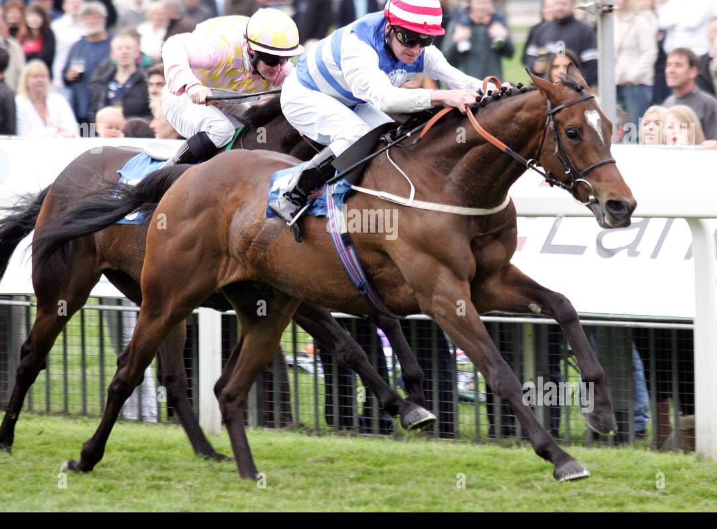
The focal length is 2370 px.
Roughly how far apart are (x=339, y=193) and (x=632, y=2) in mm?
9149

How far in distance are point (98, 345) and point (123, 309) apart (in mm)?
507

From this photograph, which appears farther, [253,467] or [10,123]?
[10,123]

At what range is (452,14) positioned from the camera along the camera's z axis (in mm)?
21785

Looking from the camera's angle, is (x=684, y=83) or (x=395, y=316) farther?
(x=684, y=83)

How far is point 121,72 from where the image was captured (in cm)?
1823

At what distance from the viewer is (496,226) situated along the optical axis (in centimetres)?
943

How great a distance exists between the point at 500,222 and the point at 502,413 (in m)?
2.32

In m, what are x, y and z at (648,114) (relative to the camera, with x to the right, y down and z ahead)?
(1.65, -0.85, 13.52)

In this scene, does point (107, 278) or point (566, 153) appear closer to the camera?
point (566, 153)

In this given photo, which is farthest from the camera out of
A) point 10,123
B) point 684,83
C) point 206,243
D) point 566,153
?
point 10,123

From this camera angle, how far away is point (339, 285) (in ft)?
32.1

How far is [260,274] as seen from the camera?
10165mm

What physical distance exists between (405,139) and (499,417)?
7.59ft

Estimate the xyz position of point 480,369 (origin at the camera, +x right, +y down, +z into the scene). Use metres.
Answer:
(0.46, 0.39, 8.91)

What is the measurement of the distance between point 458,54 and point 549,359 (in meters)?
8.80

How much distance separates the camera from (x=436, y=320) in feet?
30.0

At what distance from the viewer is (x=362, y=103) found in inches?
412

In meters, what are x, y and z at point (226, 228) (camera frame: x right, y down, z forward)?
(-0.57, -0.16, 10.30)

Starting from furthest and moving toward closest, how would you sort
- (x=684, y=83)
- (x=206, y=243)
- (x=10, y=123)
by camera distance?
(x=10, y=123)
(x=684, y=83)
(x=206, y=243)

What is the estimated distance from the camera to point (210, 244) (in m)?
10.4

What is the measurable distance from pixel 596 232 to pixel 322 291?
2128 millimetres

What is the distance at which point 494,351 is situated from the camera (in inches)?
352
